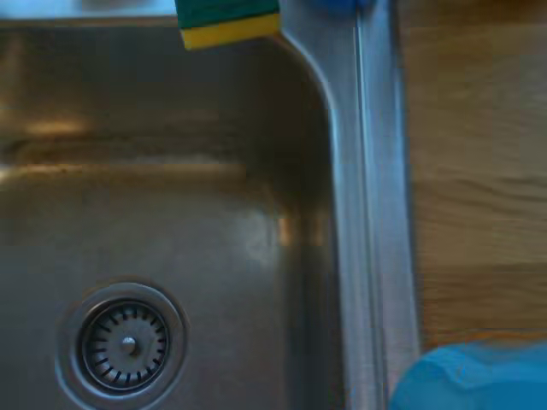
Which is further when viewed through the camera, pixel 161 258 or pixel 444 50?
pixel 161 258

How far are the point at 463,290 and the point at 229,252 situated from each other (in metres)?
0.22

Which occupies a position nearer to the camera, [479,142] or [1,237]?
[479,142]

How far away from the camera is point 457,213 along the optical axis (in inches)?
11.24

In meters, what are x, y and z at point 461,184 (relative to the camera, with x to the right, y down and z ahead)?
(0.102, -0.013, 0.289)

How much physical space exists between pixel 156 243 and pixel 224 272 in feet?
0.21

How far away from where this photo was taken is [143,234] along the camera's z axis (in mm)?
445

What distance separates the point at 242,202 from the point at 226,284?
2.84 inches

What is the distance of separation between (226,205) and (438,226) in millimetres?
213

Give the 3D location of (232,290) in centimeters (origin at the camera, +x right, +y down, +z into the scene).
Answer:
(-4.1, 7.0, 43.4)

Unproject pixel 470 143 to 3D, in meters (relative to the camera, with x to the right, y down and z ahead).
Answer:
(0.108, -0.037, 0.295)

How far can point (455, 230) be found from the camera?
0.930 ft

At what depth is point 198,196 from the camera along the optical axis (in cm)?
45.0

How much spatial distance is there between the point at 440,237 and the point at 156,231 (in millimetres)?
255

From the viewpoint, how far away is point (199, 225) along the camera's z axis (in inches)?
17.53

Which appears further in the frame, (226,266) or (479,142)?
(226,266)

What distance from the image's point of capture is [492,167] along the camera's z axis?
0.29m

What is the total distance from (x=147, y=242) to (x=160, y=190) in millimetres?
47

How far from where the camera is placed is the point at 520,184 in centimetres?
28.9

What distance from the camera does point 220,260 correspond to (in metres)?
0.44

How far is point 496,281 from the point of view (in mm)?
278
